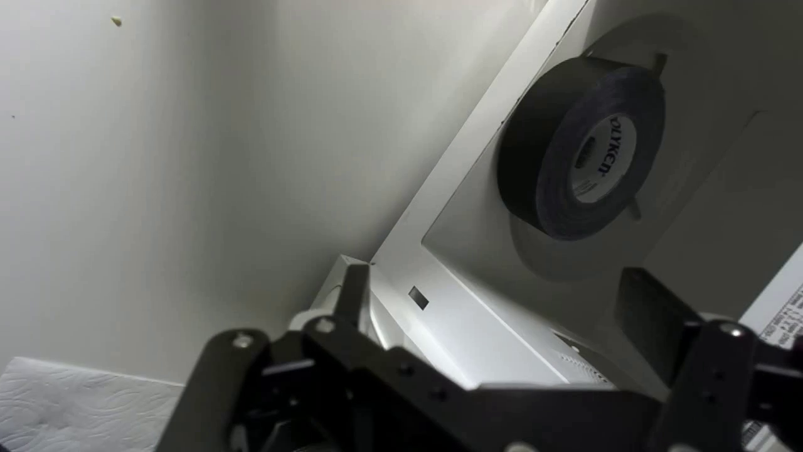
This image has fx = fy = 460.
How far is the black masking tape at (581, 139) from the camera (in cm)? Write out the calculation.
Real span: about 14.2 cm
Edges: (545, 233), (612, 61)
Span in the image = sqrt((612 - 545)^2 + (233 - 61)^2) = 185 px
Depth = focal length * real span / span in the image = 460 * 14.2 / 185 = 35.3 cm
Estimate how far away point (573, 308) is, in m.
0.57
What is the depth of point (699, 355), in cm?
9.7
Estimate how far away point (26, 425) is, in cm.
35.7
